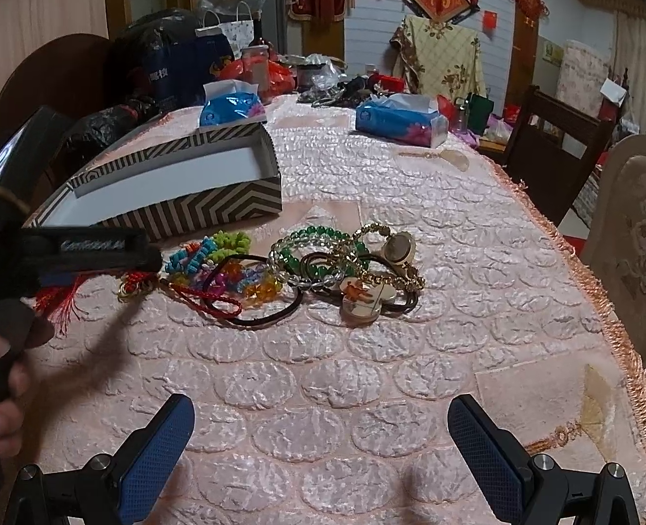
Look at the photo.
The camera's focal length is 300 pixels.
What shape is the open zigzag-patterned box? It is a long rectangle.
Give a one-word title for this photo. Bracelets
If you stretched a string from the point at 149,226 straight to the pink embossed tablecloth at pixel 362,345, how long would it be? I'd say 8.1 in.
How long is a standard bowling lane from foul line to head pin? It is 60 feet, or about 18.3 metres.
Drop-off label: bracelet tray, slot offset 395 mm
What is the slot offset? The slot offset is 395 mm.
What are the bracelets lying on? A pink tablecloth
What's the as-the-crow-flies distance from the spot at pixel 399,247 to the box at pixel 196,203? Roughly 6.6 in in a straight line.
